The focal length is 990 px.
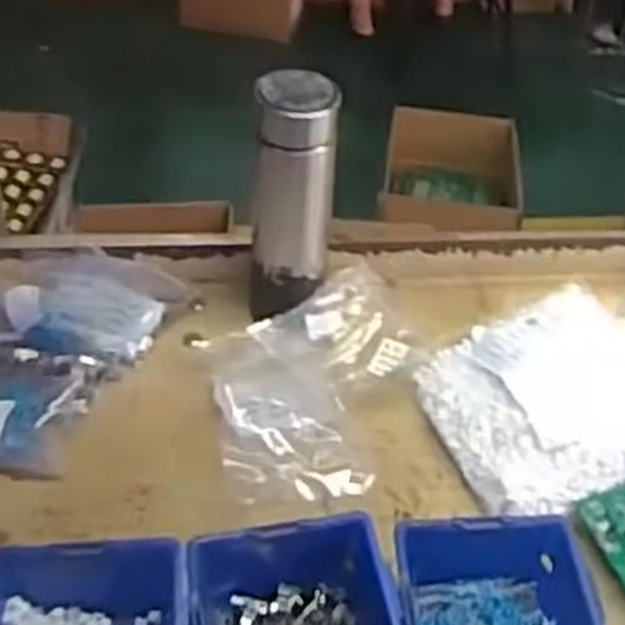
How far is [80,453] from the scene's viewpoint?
0.737 metres

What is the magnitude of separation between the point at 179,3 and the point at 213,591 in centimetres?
244.1

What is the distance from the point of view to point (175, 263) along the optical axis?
0.839 m

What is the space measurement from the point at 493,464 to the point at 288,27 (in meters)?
2.310

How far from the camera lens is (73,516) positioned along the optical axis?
2.300 feet

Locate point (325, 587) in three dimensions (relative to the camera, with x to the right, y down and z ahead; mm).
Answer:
(9, 180, 666)

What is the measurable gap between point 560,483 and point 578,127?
2.310 m

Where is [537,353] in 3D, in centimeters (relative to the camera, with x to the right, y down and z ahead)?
(17.8, 3.2, 77.8)

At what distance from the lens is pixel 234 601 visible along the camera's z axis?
0.657 meters

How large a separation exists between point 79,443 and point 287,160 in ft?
0.844

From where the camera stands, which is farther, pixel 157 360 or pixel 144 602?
pixel 157 360

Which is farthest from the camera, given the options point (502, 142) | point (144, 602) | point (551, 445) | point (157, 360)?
point (502, 142)

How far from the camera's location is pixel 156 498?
0.720 m

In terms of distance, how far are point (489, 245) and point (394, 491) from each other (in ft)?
0.839

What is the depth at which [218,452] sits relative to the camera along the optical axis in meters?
0.739

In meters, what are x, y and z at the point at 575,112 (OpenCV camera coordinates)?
(0.771, -0.584, 2.830)

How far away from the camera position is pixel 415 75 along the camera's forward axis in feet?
9.387

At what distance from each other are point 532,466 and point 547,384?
0.071m

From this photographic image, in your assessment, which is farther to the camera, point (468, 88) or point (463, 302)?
point (468, 88)

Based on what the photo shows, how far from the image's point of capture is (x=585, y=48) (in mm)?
2756

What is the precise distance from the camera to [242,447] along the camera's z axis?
732 mm

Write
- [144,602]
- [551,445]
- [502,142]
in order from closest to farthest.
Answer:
[144,602] < [551,445] < [502,142]

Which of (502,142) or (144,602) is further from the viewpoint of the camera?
(502,142)
